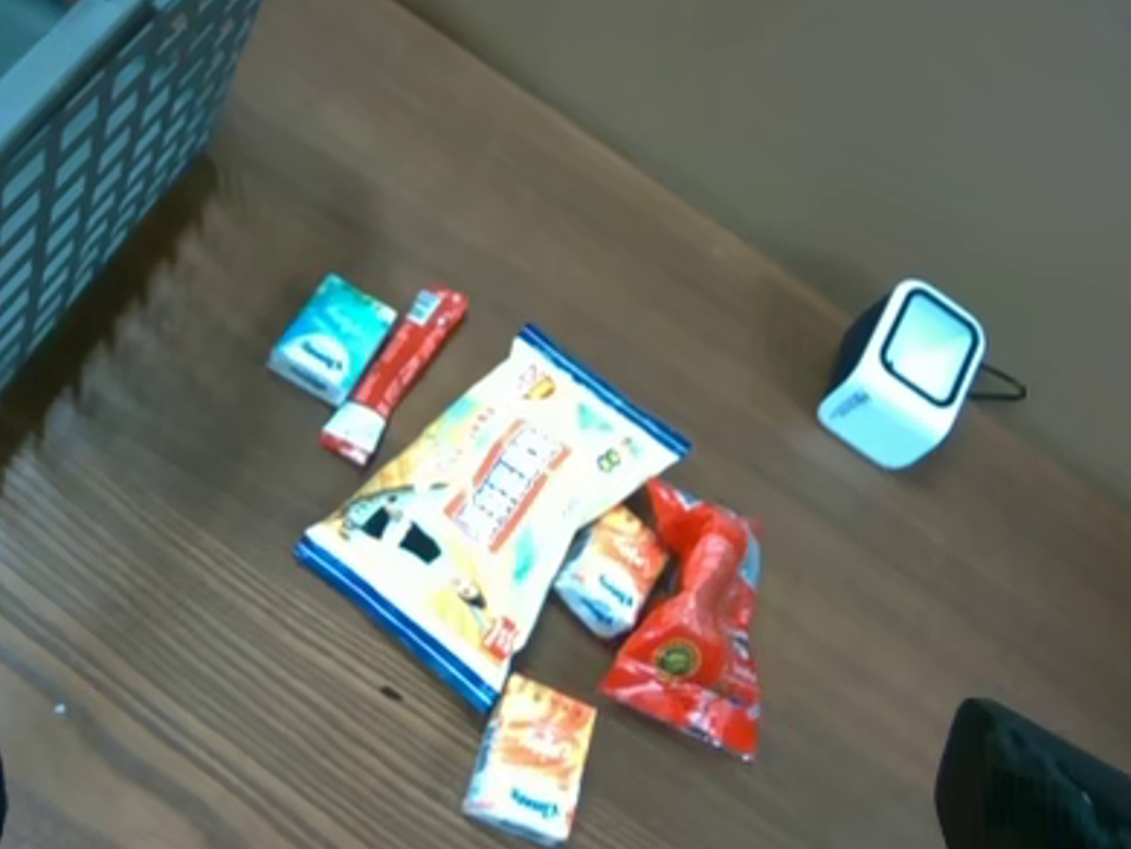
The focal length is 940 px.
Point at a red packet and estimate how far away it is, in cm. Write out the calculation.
Location: (680, 676)
Endpoints: (676, 727), (726, 512)
Apparent size = sqrt((726 - 676)^2 + (727 - 512)^2) = 221 px
Physical size: about 13.0 cm
Depth = focal length * physical size / apparent size = 940 * 13.0 / 221 = 55.3 cm
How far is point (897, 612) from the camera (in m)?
0.681
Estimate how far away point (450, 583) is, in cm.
52.7
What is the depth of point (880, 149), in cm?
73.2
